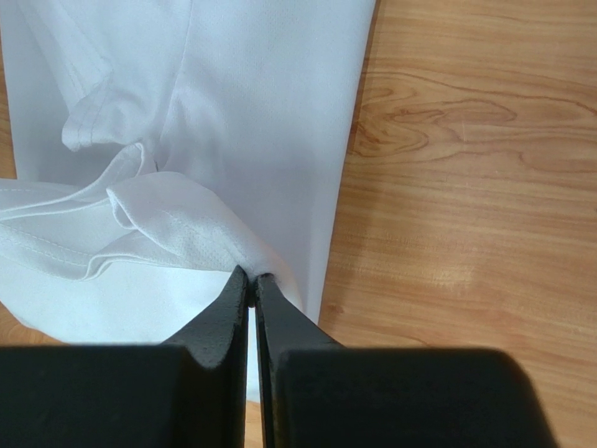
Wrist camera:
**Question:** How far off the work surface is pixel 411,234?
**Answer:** 0mm

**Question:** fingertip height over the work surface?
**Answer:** 83mm

